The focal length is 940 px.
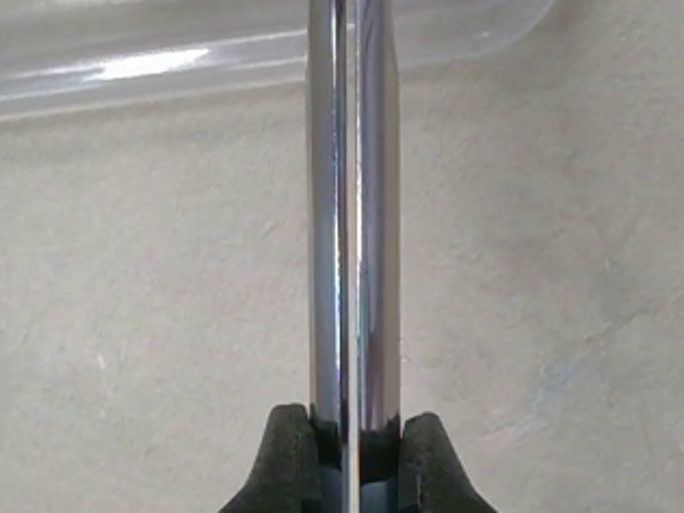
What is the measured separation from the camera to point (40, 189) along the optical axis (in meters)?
0.23

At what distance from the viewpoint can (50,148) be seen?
223mm

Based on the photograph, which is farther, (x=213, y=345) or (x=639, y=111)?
(x=213, y=345)

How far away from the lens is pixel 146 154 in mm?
221

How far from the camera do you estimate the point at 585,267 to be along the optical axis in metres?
0.21

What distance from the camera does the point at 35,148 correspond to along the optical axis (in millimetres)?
223

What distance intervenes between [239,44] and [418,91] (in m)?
0.04

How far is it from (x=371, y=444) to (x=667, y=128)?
0.12m

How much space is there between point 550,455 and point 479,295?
0.143 feet

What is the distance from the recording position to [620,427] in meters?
0.22

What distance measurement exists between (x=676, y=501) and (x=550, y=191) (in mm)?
82

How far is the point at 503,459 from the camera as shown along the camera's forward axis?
22.4 centimetres

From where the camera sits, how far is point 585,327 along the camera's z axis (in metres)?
0.22

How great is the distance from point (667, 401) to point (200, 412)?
0.11m

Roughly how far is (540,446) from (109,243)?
4.51 inches

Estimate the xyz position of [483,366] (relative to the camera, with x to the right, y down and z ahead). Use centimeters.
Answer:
(3.4, 2.6, 22.1)

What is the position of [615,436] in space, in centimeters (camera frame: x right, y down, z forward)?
(6.6, 4.3, 22.1)

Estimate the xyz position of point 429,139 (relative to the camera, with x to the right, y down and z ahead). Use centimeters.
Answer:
(2.0, -2.6, 21.3)

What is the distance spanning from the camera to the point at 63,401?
23.4 cm
